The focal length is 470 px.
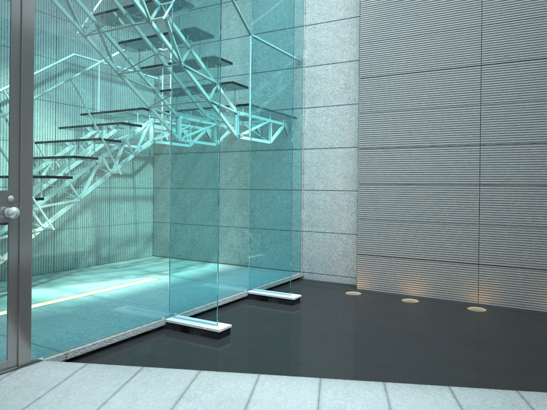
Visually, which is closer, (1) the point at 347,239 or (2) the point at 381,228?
(2) the point at 381,228

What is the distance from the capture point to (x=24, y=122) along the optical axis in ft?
7.08

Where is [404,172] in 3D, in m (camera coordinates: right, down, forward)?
(1.10, -0.14, 3.99)

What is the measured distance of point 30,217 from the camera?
2.19 m

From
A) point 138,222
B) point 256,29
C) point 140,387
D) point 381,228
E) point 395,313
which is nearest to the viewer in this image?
point 140,387

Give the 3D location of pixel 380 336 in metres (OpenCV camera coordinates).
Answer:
(0.64, 0.89, 2.85)

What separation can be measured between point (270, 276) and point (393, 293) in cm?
110

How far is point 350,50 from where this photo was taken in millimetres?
4418

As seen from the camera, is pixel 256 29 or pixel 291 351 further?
pixel 256 29

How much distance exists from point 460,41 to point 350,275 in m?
2.21

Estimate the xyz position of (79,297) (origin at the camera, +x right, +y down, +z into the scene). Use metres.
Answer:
(-1.00, 0.56, 2.43)

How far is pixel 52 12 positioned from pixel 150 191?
1.09 meters

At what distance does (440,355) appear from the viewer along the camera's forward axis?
8.35ft

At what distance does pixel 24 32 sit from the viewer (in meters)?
2.15

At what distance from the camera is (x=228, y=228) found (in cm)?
358

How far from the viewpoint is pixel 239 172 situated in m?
3.70

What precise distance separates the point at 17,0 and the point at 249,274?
2.49 meters

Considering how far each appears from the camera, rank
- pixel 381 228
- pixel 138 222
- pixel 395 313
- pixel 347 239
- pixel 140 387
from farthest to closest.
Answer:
pixel 347 239 → pixel 381 228 → pixel 395 313 → pixel 138 222 → pixel 140 387

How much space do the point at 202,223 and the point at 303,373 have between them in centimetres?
108

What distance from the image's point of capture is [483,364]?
2.41 m

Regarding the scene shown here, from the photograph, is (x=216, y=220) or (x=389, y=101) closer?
(x=216, y=220)

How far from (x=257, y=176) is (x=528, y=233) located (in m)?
2.09

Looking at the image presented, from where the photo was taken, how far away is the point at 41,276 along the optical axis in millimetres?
2248
